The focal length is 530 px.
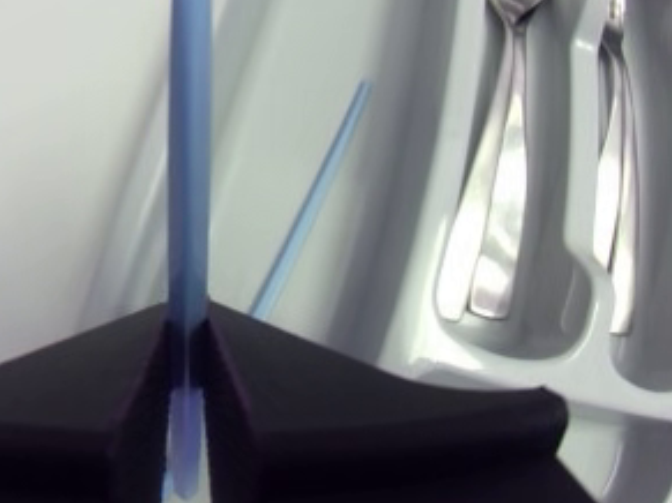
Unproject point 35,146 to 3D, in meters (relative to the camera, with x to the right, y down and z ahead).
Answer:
(-0.121, -0.041, 0.185)

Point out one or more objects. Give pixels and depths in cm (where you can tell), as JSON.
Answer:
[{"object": "metal spoon", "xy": [509, 65], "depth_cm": 21.4}, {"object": "straw", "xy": [188, 65]}]

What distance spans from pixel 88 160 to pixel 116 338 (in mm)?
142

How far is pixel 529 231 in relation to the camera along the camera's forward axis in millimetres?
204

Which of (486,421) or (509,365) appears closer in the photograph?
(486,421)

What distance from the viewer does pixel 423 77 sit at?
19.2 cm

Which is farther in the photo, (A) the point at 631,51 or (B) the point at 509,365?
(A) the point at 631,51

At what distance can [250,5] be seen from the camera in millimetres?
178

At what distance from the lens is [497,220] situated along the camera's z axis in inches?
7.97

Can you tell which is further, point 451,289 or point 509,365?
point 451,289

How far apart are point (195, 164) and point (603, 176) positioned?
19.1 cm

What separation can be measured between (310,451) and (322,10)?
20.8cm

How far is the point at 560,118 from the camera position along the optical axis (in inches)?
7.97

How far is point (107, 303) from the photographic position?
137 millimetres

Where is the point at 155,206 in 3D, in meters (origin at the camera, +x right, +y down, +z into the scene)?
(-0.051, -0.013, 0.144)

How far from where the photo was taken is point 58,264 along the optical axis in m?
0.179

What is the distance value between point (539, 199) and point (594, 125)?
0.126 ft

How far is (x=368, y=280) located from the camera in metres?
0.186
